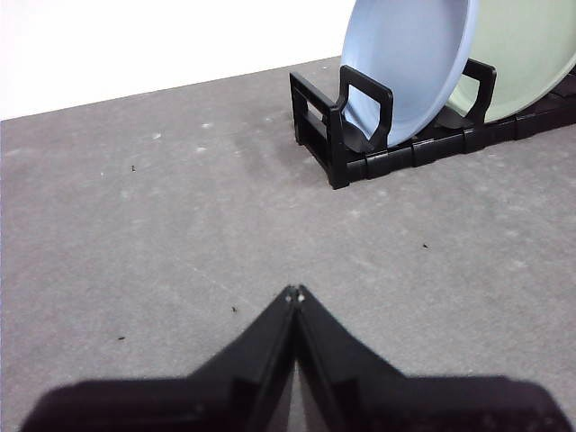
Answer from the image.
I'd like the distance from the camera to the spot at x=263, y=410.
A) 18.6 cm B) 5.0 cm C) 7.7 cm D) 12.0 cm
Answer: C) 7.7 cm
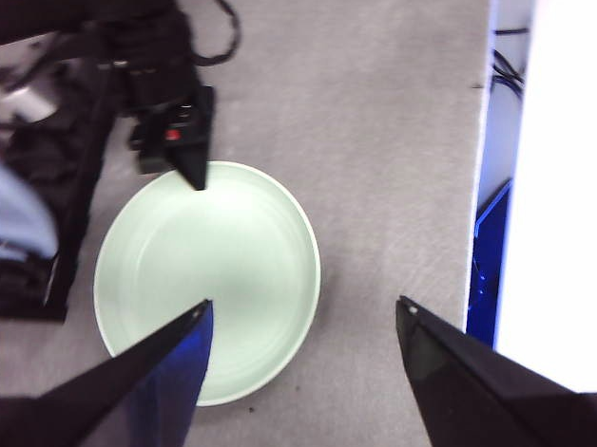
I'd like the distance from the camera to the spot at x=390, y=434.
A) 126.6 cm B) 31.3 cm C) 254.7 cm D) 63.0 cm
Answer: B) 31.3 cm
